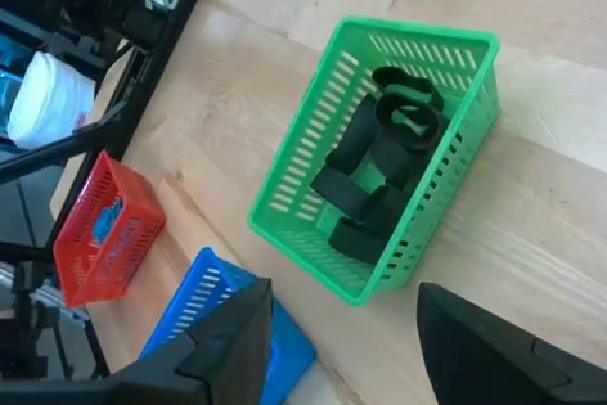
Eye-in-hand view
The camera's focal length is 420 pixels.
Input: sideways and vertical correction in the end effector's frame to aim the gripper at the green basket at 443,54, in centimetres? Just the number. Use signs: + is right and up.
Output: 7, 6
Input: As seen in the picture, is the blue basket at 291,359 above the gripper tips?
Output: No
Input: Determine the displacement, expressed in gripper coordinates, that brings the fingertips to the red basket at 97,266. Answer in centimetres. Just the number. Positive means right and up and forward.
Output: -24, -14, 30
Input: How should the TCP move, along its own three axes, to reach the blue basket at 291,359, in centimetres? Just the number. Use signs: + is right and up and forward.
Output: -2, -12, 12
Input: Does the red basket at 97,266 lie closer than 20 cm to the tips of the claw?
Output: No
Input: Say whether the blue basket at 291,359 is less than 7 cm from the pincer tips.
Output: No
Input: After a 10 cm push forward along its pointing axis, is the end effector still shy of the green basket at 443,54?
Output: Yes
